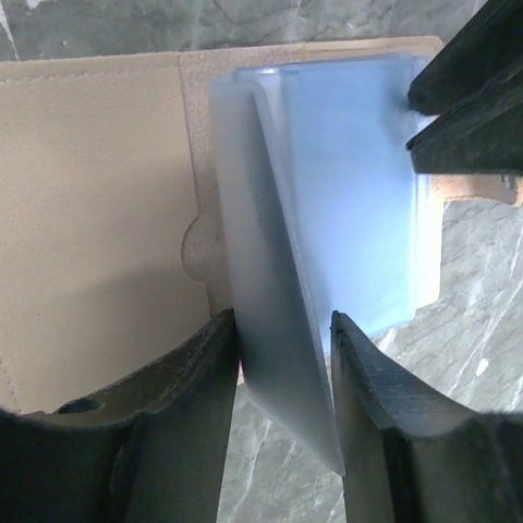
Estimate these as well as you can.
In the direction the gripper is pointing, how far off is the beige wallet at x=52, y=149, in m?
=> 0.012 m
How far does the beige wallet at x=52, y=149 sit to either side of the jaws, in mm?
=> left: 55 mm
